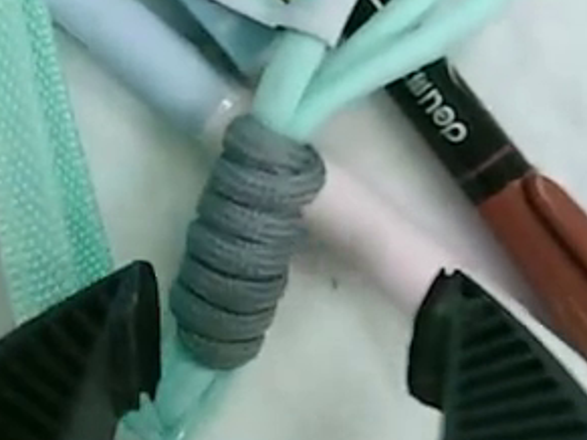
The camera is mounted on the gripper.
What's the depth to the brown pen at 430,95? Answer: 14.5 centimeters
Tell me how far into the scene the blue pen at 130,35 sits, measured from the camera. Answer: 14.7 centimeters
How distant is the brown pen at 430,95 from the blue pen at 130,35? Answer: 5.0 centimeters
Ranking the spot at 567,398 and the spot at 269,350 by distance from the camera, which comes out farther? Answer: the spot at 269,350
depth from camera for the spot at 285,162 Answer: 13.3 centimeters
